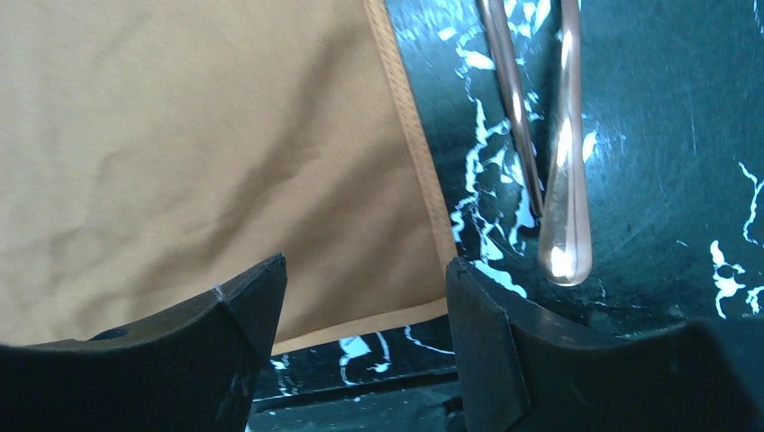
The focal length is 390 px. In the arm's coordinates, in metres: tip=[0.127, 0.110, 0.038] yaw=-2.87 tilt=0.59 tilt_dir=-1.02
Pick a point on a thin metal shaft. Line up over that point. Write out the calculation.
Thin metal shaft: pixel (513, 105)
Where the gripper would land: (377, 236)
Gap right in the picture ≈ 0.053 m
Gap up in the picture ≈ 0.058 m
Picture right, in the arm's axes = (cos(yaw), sin(yaw)) = (cos(-2.87), sin(-2.87)) = (-0.963, -0.268)
Picture up, in the arm's axes = (-sin(yaw), cos(yaw)) = (0.268, -0.963)
Move = gap right × picture right + gap up × picture up = 0.053 × (-0.963, -0.268) + 0.058 × (0.268, -0.963) = (-0.035, -0.070) m
Target = tip + move = (0.127, 0.110) + (-0.035, -0.070) = (0.092, 0.040) m
Distance to move = √((-0.035)² + (-0.070)²) = 0.078 m
Already lined up (within 0.02 m)? 0.078 ≥ 0.02, so no
